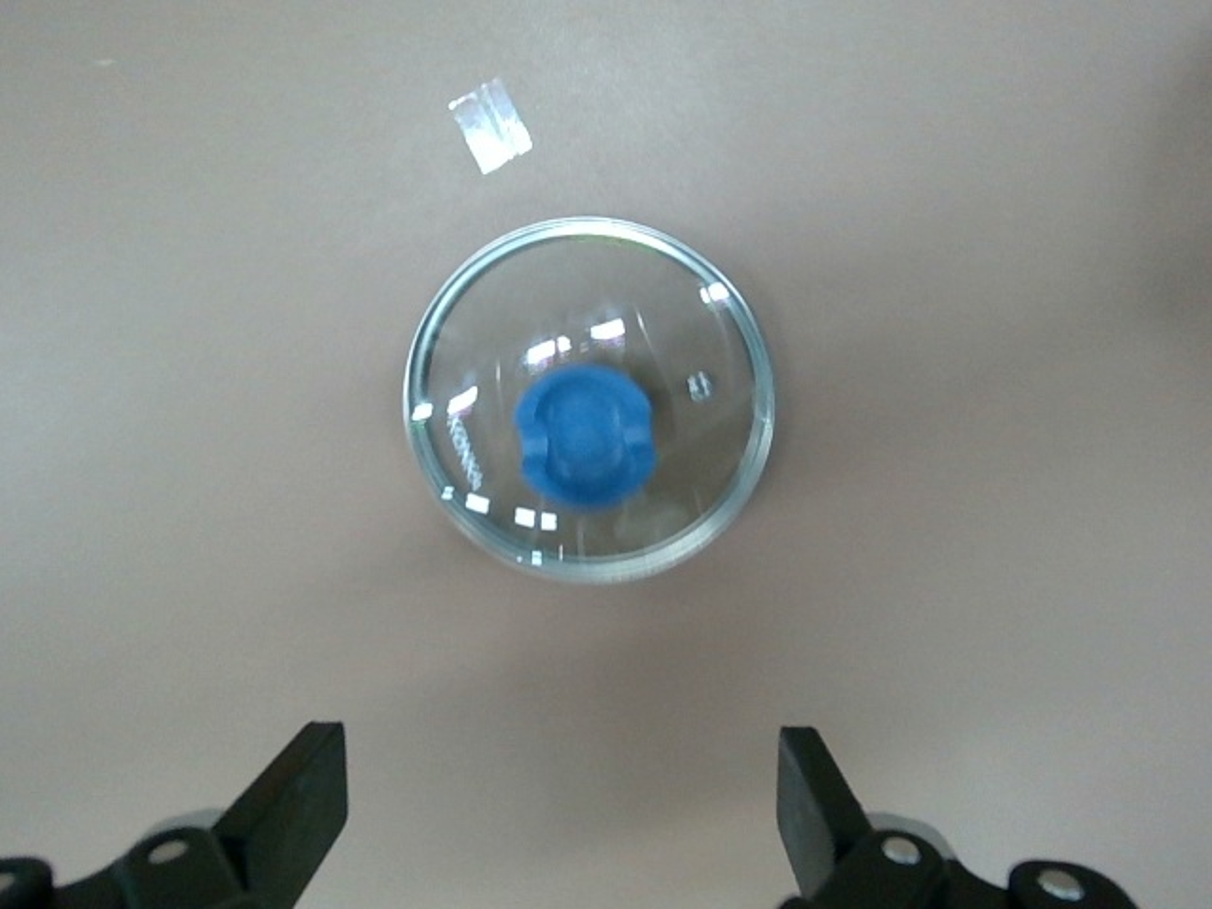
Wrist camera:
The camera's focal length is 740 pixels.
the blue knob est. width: 5.4 cm
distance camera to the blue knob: 30.0 cm
